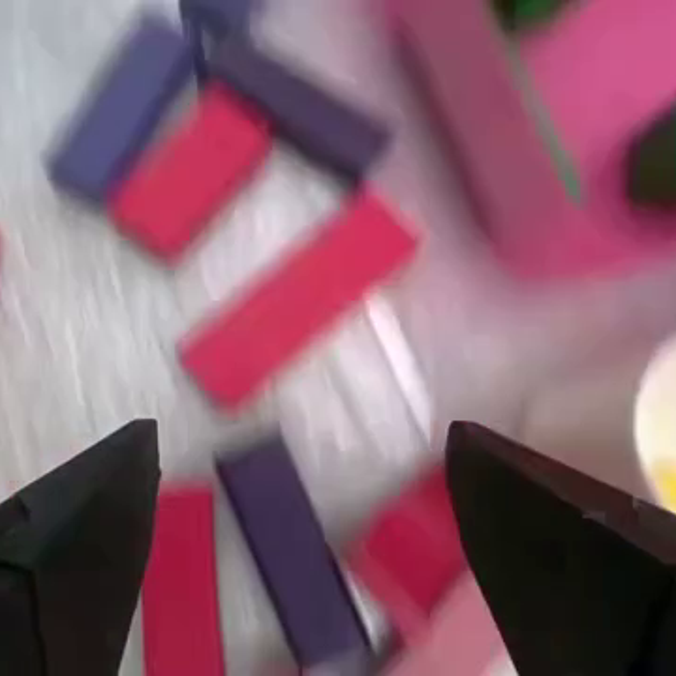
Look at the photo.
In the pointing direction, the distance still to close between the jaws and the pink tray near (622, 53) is 16.5 centimetres.
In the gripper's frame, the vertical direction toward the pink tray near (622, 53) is up.
